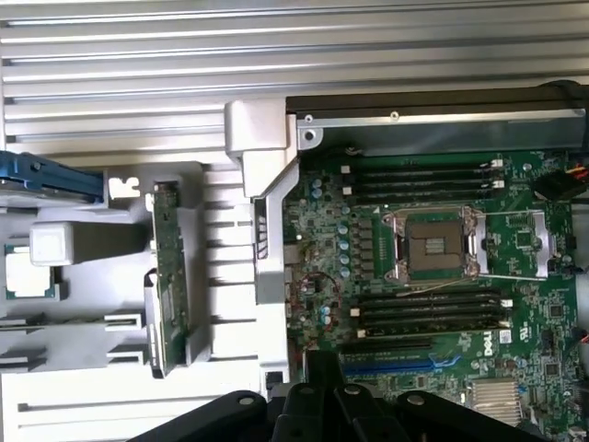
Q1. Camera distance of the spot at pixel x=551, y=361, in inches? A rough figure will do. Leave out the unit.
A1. 14

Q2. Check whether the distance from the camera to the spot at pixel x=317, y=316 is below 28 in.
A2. Yes

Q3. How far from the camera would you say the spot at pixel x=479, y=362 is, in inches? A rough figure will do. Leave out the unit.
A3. 14

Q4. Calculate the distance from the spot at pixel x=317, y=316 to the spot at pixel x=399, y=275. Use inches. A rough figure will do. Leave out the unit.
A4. 4

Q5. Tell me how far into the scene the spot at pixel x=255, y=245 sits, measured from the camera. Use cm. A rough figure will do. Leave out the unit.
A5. 22

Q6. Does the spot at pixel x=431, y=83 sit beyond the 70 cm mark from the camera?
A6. No

